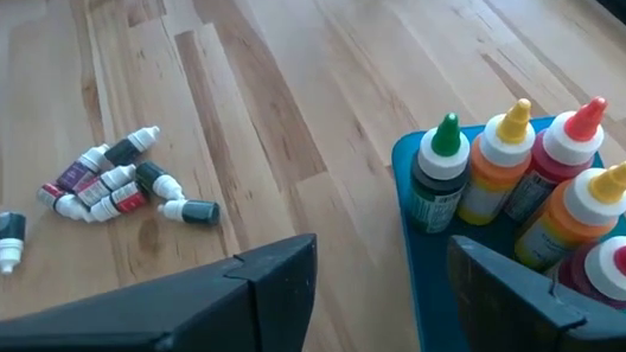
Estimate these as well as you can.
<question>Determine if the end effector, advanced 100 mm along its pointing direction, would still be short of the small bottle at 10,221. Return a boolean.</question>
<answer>true</answer>
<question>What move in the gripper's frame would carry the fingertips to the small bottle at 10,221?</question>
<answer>The hand-frame displacement from the fingertips to the small bottle at 10,221 is 29.0 cm to the left, 8.1 cm down and 18.4 cm forward.</answer>
